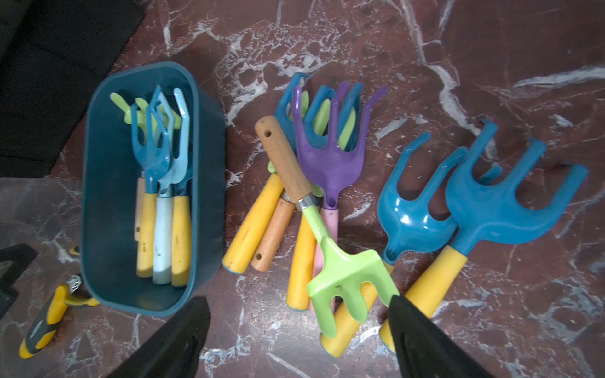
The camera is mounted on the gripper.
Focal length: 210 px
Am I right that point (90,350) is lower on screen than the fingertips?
Yes.

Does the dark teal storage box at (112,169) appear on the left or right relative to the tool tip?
Left.

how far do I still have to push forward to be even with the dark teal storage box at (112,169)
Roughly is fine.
About 19cm.

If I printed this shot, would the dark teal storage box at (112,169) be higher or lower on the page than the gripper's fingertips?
Higher.

